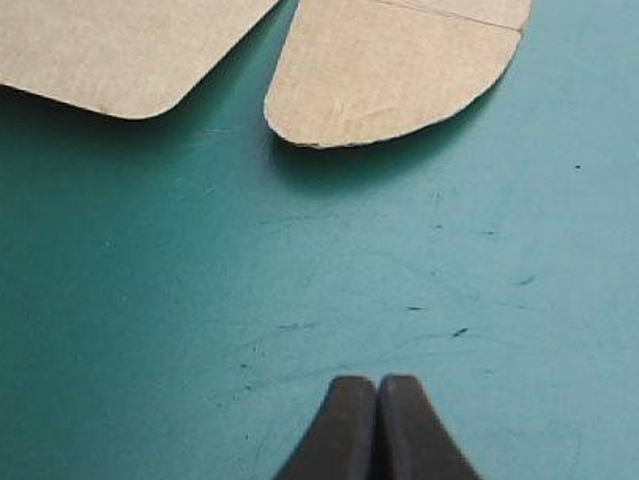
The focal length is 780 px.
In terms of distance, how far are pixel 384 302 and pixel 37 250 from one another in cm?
13.2

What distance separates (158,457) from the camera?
27.5 cm

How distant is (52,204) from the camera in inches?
12.14

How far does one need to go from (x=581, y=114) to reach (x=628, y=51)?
0.037 meters

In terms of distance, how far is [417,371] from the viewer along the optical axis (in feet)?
0.918

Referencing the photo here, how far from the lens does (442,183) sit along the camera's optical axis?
0.994 feet

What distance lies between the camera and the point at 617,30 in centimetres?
32.2

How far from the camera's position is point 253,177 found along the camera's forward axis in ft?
1.010

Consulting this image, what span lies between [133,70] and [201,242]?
0.253 feet

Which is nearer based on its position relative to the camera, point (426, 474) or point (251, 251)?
point (426, 474)

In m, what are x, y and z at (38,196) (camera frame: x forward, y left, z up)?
(0.310, 0.108, 0.017)

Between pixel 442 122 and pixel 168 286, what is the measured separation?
125 millimetres

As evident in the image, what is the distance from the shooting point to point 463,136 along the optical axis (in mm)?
309

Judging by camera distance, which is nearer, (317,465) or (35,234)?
(317,465)

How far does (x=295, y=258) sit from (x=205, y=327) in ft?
0.137

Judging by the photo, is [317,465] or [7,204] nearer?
[317,465]

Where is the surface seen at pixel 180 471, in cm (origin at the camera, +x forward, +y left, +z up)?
(27.3, 4.7, -7.9)

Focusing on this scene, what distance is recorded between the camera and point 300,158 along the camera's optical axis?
31.0 cm

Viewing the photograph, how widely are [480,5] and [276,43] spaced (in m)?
0.088

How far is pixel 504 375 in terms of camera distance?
0.910 feet

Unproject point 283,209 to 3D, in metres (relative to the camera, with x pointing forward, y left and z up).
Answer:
(0.303, 0.014, 0.012)
